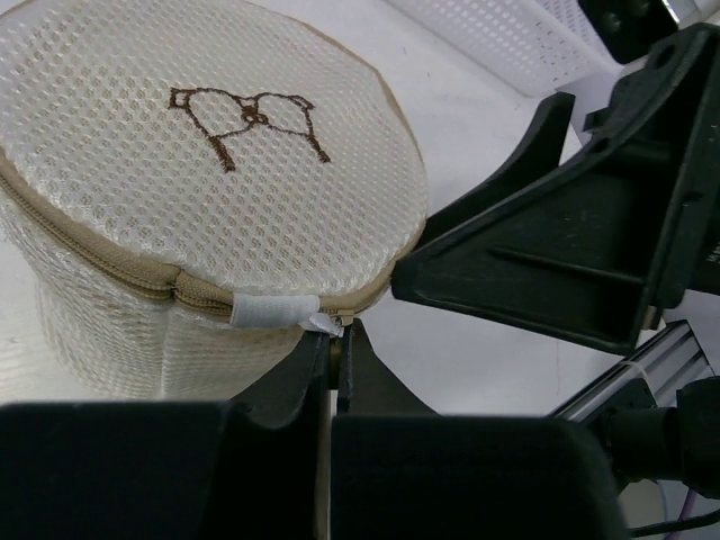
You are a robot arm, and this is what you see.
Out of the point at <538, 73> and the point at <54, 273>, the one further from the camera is the point at <538, 73>.
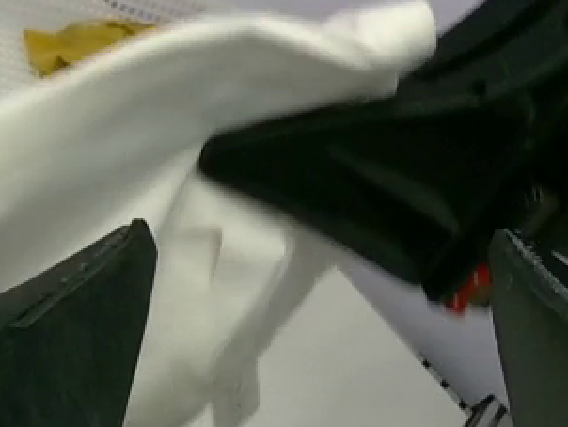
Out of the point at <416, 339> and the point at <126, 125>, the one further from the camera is the point at <416, 339>.
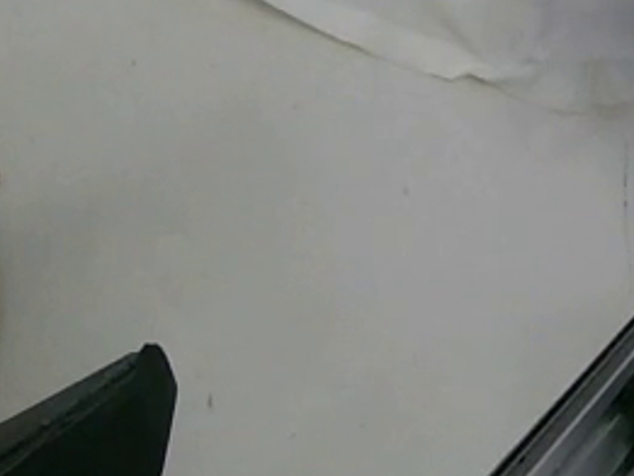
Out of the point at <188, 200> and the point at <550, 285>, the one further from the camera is the point at <550, 285>.
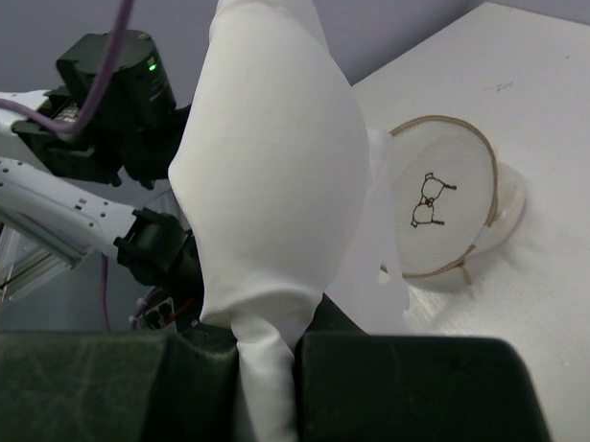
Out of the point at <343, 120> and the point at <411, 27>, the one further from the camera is the point at <411, 27>.
